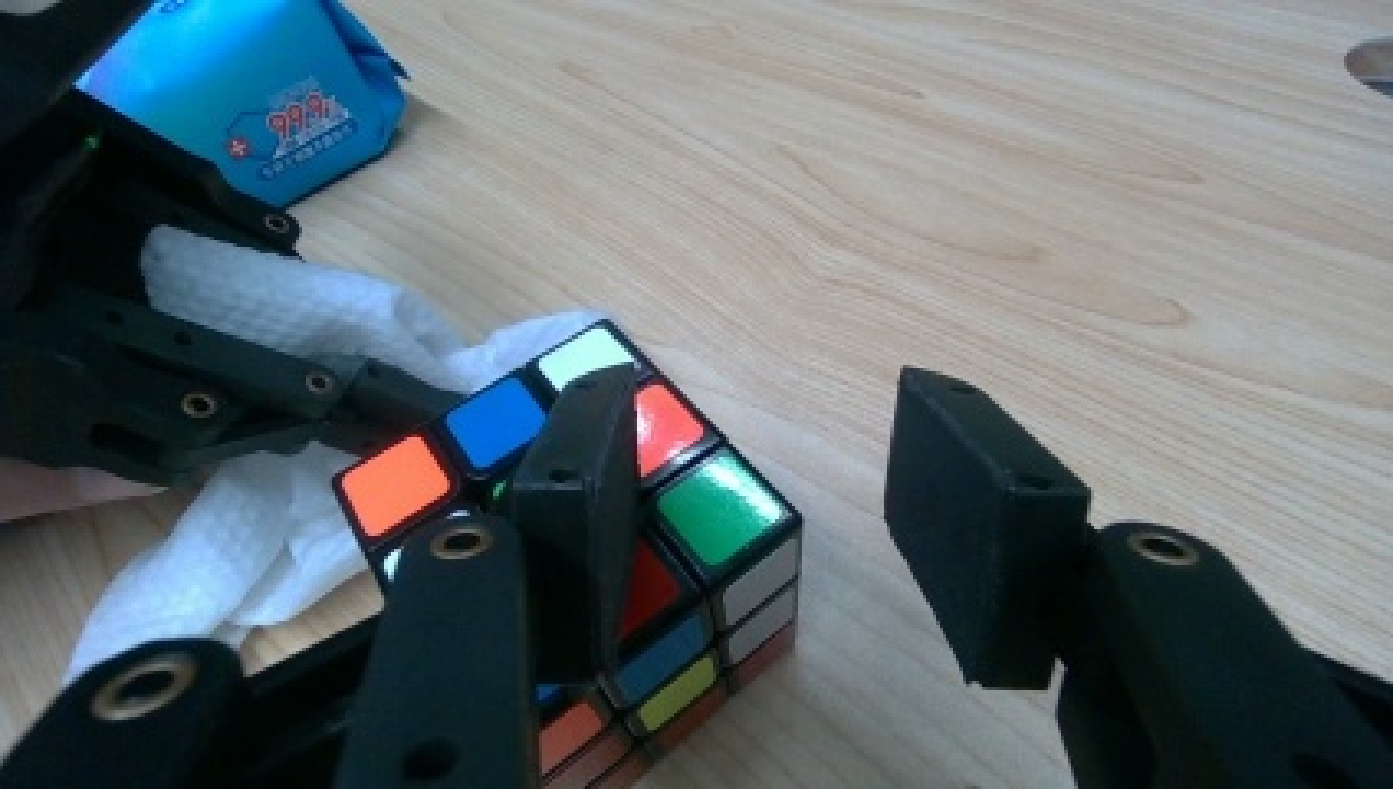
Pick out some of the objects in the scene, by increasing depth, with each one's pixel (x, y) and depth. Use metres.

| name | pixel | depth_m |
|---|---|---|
| rubik's cube | [717, 557] | 0.109 |
| blue wet wipes package | [287, 100] | 0.240 |

